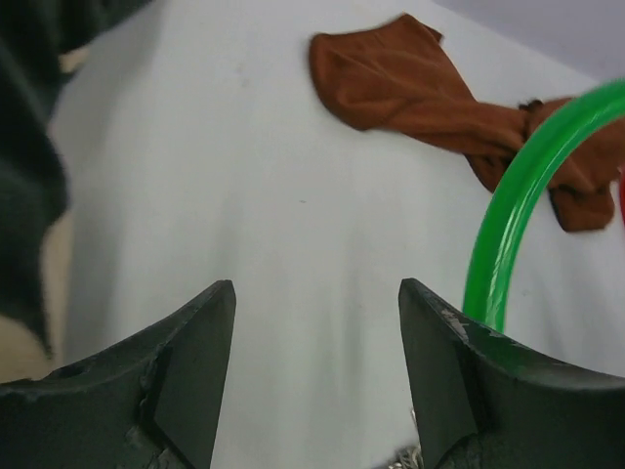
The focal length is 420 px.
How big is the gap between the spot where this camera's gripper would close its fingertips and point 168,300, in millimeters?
129

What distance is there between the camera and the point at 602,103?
5.50 inches

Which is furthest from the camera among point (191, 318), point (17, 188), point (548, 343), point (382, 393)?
point (548, 343)

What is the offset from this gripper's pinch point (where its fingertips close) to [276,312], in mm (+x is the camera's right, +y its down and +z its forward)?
(-24, 30, 117)

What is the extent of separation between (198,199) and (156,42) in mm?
143

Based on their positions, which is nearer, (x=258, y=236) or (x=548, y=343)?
(x=258, y=236)

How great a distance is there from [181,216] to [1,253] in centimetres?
15.5

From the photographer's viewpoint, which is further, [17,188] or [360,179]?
[360,179]

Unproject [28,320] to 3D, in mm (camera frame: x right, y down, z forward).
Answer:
(-82, 25, 123)

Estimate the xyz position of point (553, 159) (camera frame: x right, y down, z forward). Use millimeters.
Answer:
(80, -25, 138)

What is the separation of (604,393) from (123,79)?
1.090 ft

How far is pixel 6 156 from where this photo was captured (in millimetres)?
129

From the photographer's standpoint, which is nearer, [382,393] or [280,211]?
[382,393]

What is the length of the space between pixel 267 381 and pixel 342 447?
2.30 inches

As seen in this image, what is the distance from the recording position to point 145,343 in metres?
0.091

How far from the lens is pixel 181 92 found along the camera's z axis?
31.7cm

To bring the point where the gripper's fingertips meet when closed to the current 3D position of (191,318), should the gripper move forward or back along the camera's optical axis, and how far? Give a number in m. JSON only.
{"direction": "back", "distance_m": 0.044}

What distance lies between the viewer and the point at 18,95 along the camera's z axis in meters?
0.134

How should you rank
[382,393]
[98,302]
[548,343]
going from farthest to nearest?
[548,343] → [382,393] → [98,302]

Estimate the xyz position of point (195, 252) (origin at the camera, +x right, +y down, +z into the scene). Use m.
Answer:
(-0.072, 0.011, 0.264)

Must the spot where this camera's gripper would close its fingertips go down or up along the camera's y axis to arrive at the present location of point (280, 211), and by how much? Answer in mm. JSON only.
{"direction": "up", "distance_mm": 35}

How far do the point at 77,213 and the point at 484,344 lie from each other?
0.780 feet

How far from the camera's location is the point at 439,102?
1.324 ft

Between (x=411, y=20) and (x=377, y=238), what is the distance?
11.30 inches

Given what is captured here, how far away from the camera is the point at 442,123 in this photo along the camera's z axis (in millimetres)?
391

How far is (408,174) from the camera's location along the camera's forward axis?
0.372m

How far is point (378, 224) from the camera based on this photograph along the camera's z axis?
332mm
